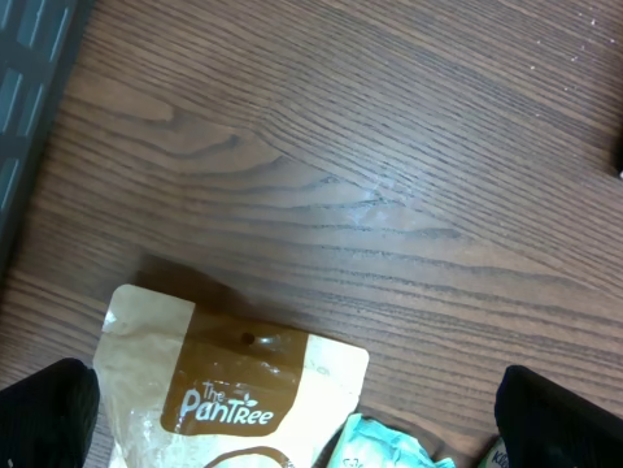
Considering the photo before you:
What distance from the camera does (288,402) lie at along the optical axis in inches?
9.35

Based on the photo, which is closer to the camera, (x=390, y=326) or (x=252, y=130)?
(x=252, y=130)

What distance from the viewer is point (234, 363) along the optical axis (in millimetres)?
228

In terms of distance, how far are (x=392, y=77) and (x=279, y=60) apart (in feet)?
0.220

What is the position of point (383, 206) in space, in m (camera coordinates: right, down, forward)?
(0.043, -0.017, 0.258)

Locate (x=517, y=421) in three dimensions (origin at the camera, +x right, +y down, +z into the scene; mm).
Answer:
(43, 39, 90)

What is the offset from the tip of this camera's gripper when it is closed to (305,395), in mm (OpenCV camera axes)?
(2, 59, 146)

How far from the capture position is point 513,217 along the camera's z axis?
26.7cm

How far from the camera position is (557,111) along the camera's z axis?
0.264 metres

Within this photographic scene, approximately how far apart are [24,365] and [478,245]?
0.287 metres

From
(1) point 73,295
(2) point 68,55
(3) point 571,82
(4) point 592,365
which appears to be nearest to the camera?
(2) point 68,55

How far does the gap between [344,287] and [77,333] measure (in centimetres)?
16.3

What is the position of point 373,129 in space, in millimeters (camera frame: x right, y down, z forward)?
(36, -62, 253)

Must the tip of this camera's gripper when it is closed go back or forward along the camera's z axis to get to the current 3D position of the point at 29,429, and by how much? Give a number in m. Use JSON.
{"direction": "back", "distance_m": 0.021}

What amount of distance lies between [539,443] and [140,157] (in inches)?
8.99

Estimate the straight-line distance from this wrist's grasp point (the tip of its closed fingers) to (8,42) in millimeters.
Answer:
160

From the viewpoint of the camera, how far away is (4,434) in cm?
6.7

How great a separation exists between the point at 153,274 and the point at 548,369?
0.849 ft

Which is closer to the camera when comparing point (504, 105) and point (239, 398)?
point (239, 398)

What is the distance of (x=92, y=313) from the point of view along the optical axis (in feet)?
0.804

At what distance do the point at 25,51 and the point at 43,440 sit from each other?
15.4 cm

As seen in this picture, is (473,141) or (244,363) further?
(473,141)

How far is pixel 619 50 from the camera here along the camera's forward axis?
264 millimetres

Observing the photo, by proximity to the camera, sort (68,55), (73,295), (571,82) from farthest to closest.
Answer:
(571,82) → (73,295) → (68,55)

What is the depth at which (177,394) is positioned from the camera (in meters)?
0.216

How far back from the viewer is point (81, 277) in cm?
24.2

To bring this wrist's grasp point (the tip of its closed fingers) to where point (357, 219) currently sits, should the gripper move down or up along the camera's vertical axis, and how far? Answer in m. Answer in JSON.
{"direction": "up", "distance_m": 0.043}
